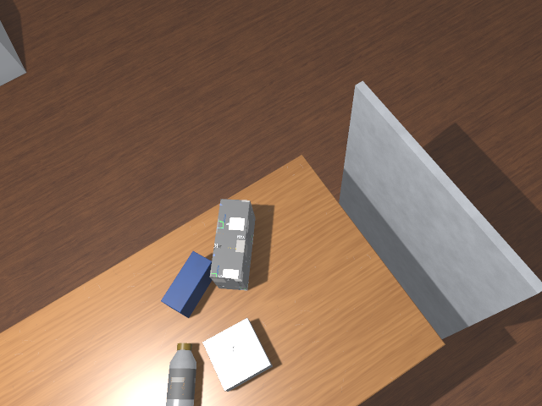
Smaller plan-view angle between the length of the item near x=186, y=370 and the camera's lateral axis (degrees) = 89 degrees
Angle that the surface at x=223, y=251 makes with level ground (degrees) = 0 degrees
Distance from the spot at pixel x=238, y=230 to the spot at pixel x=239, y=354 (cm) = 24.4 cm
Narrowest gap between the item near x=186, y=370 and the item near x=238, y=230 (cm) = 12.7 cm
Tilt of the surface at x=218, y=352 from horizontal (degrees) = 0 degrees
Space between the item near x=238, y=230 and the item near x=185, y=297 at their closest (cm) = 0.7 cm
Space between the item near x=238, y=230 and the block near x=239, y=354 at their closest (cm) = 6.5 cm
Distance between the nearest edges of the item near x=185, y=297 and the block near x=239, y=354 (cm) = 6.9 cm
